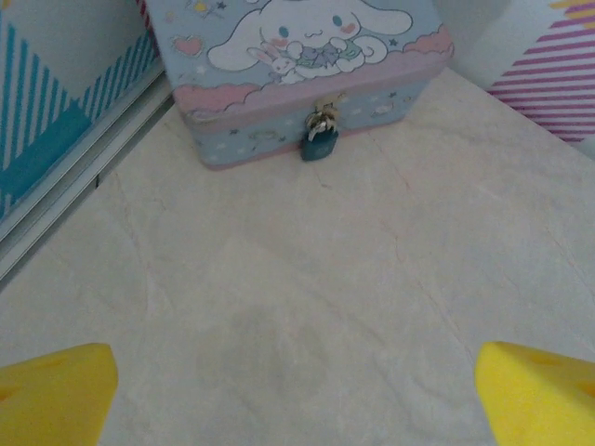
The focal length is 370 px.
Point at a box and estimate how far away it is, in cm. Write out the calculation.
Location: (251, 121)
Edge pixels: (171, 84), (427, 84)
Size in pixels = 427 - 171 = 256 px
Actual size ≈ 16.2 cm
Distance from the camera = focal length * actual size / size in pixels = 370 * 16.2 / 256 = 23.4 cm
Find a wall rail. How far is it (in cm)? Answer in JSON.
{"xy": [74, 158], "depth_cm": 29.6}
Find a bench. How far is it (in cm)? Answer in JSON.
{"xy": [325, 297], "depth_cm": 25.4}
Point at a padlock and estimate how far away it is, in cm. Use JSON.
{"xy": [321, 144], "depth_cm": 25.5}
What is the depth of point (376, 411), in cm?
23.8
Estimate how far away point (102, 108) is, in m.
0.317
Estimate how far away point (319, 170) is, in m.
0.277
